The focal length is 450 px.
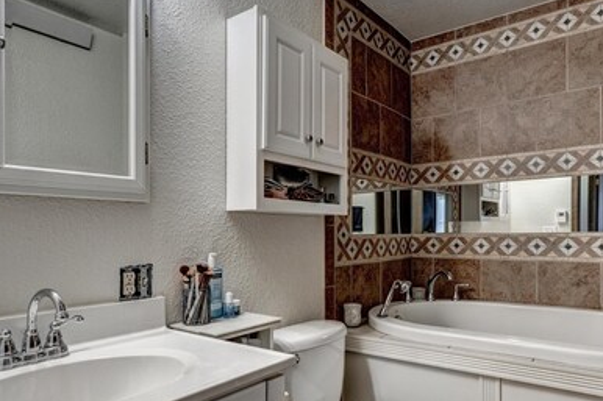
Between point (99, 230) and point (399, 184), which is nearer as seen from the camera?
point (99, 230)

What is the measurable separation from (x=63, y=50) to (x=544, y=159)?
238 cm

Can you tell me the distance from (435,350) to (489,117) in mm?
1555

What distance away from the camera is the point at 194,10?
5.55 feet

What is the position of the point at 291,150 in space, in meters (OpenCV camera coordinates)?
(-0.04, -0.19, 1.81)

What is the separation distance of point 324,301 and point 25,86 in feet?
5.02

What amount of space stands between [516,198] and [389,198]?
28.5 inches

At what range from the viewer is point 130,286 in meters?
1.40

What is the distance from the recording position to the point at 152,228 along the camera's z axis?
4.87 feet

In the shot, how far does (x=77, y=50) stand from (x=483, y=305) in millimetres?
2336

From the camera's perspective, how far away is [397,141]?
2.91 m

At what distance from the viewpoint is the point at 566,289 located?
93.5 inches

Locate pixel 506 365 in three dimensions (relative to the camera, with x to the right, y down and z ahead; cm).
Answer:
(79, 64, 164)

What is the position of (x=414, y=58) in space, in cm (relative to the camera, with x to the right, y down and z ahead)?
(76, -94, 309)

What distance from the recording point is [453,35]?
2.93 meters

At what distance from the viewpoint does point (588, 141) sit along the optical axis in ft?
7.88

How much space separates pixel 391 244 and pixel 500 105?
1048 mm

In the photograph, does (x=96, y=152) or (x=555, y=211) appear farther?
(x=555, y=211)

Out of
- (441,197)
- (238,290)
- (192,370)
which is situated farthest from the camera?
(441,197)

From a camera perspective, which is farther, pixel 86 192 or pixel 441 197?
pixel 441 197

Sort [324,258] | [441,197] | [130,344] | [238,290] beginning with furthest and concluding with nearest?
[441,197] > [324,258] > [238,290] > [130,344]

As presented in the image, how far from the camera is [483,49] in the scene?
2.80 meters

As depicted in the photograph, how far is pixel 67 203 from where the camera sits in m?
1.29
